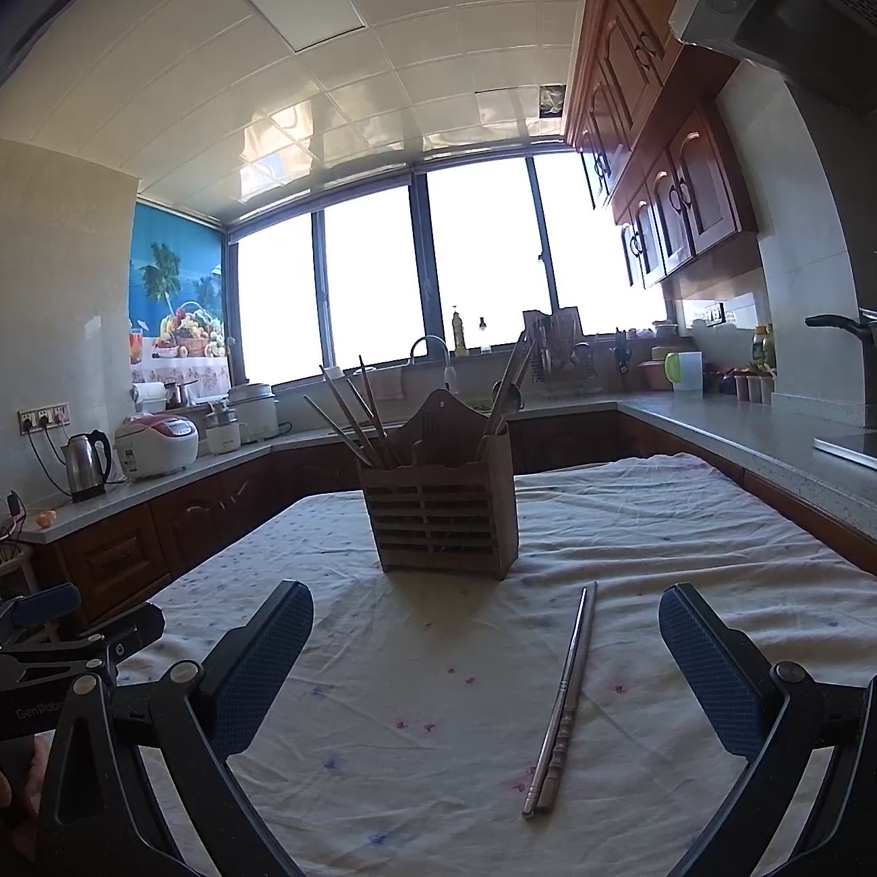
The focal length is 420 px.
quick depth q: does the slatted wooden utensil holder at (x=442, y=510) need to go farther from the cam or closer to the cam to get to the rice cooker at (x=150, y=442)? farther
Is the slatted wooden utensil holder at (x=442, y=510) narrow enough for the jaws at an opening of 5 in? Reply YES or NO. NO
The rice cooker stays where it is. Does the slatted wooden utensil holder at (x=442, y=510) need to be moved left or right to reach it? left
